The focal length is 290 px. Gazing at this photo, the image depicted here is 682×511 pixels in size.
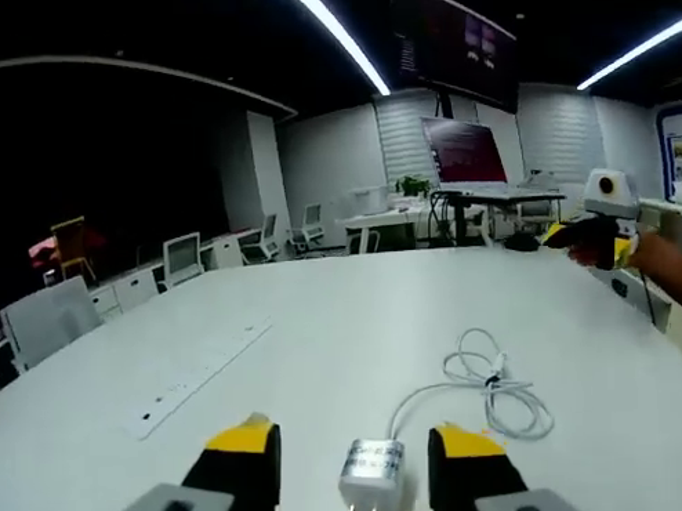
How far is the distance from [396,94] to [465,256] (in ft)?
13.598

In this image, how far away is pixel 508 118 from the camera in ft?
11.710

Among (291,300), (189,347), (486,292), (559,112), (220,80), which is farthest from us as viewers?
(559,112)

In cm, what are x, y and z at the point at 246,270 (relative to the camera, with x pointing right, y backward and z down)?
(-25.0, -74.2, 3.5)

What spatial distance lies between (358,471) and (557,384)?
19.4 cm

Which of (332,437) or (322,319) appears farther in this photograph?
(322,319)

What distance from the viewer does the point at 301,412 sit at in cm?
22.1

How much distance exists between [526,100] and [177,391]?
4.974m

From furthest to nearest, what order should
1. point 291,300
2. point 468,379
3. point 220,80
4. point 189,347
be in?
point 220,80
point 291,300
point 189,347
point 468,379

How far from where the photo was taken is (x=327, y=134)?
4.383 meters

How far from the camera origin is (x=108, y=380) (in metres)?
0.280

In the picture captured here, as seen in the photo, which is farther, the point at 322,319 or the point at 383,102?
the point at 383,102

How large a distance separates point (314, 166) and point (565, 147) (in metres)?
4.006

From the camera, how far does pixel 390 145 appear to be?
412.8 cm

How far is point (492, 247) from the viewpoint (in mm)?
623

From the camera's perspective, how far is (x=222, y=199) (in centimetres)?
402.5

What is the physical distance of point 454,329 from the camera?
0.314 meters

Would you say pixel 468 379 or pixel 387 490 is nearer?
pixel 387 490

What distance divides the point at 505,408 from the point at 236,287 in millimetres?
554

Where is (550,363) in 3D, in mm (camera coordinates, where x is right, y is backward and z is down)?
(203, -213, 98)

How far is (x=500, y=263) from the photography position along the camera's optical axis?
1.692 feet

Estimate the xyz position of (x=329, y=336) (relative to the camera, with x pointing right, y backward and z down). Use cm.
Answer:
(-1.5, -34.6, 9.8)

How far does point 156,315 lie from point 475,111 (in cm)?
468.6
